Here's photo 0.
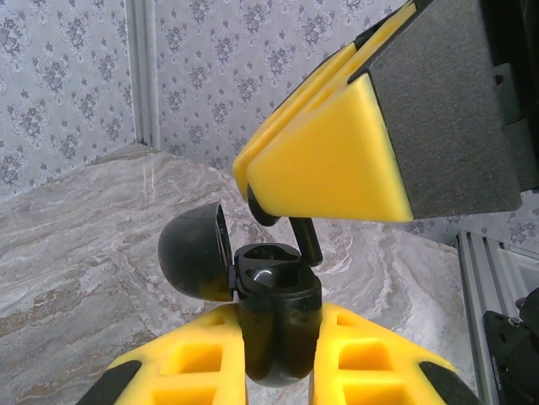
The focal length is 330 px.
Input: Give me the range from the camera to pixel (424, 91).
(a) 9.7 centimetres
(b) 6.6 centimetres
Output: (b) 6.6 centimetres
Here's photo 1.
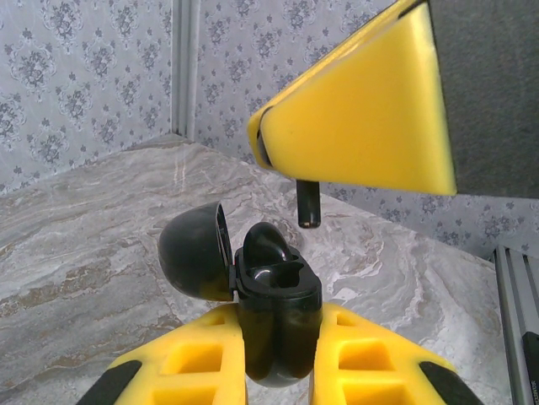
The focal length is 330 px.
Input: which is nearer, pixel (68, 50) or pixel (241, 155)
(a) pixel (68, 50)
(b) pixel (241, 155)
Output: (a) pixel (68, 50)
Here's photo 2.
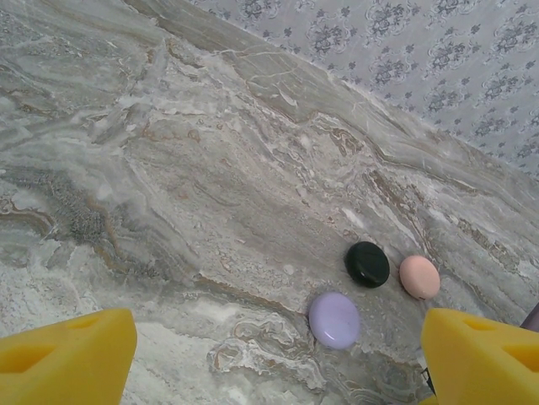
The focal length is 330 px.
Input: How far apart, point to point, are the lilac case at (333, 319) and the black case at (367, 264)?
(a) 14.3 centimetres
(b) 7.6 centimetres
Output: (b) 7.6 centimetres
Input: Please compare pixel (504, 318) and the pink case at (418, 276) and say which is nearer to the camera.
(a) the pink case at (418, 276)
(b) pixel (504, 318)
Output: (a) the pink case at (418, 276)
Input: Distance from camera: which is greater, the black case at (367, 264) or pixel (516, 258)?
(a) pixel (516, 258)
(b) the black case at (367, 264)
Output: (a) pixel (516, 258)
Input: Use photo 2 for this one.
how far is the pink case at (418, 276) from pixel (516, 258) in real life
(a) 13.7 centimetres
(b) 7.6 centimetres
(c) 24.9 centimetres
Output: (c) 24.9 centimetres
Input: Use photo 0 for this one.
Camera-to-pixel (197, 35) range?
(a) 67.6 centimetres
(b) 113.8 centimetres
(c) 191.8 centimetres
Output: (a) 67.6 centimetres
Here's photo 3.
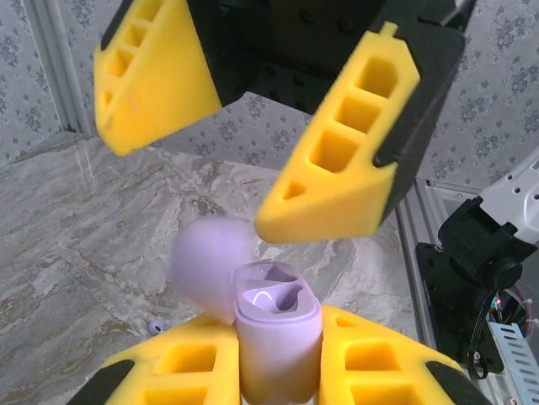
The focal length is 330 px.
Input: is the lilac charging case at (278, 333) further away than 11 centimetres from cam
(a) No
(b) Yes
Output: (a) No
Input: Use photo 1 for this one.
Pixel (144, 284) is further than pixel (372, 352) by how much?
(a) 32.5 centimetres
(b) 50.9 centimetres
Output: (a) 32.5 centimetres
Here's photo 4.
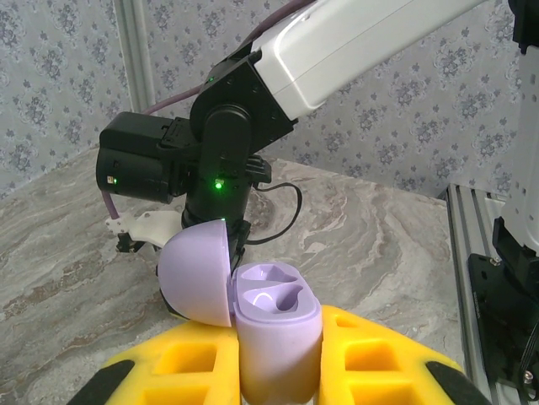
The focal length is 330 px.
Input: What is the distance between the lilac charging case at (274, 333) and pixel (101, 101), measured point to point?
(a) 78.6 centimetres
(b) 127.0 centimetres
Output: (a) 78.6 centimetres
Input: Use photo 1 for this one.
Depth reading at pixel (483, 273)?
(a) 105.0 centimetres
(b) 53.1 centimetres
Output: (b) 53.1 centimetres
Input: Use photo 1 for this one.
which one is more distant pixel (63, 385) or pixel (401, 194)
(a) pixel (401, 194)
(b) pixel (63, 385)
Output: (a) pixel (401, 194)
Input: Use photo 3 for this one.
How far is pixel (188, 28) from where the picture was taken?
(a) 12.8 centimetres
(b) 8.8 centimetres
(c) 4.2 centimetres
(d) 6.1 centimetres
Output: (a) 12.8 centimetres
